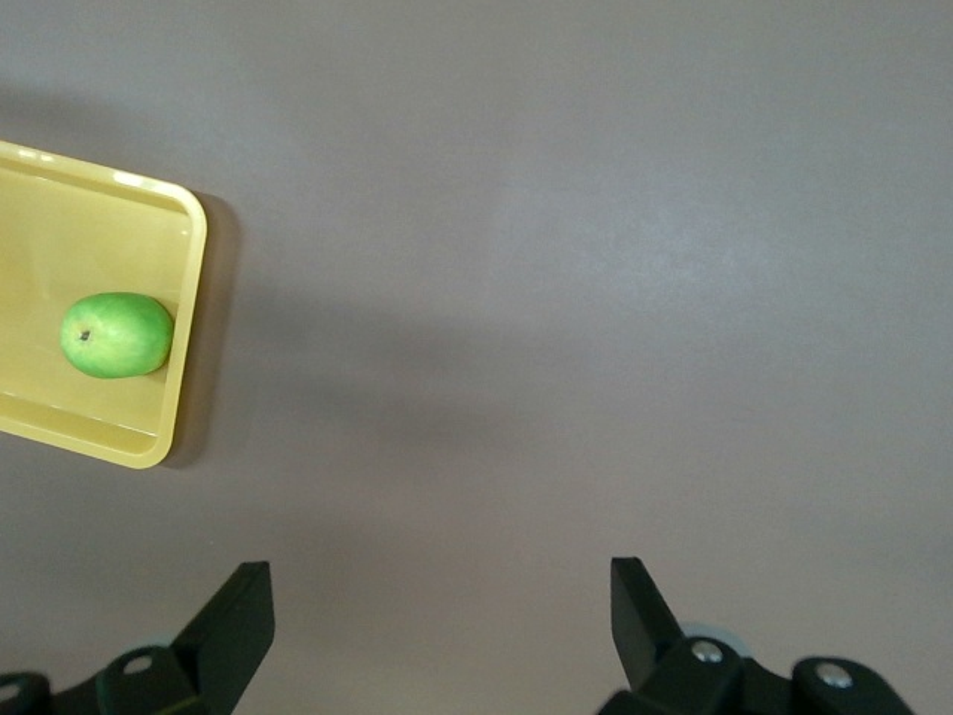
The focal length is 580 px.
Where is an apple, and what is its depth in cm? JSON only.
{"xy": [113, 334], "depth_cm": 47.8}
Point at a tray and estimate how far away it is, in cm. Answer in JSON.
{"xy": [87, 230], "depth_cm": 53.4}
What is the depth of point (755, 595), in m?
0.512
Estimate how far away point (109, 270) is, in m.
0.537
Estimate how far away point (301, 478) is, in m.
0.548
